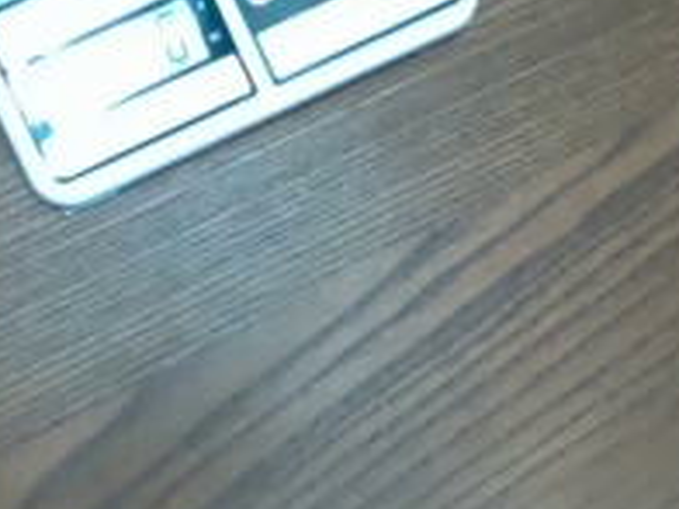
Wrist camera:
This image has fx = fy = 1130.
Is it more than 0.3 meters from the camera to the spot at (x=653, y=143)? Answer yes or no. yes
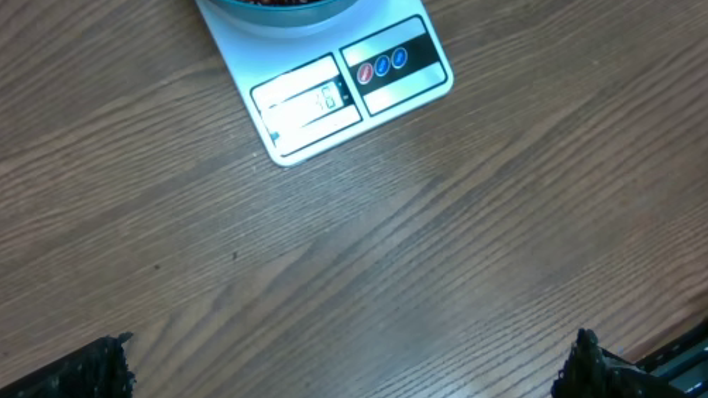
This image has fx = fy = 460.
Is it more than 0.047 meters from the camera to the spot at (x=116, y=362)? Answer yes or no. yes
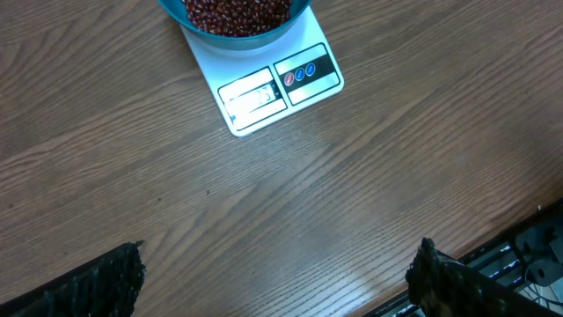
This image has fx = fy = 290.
Is it more than 0.5 meters from the camera to the spot at (x=218, y=264)? Answer yes or no. no
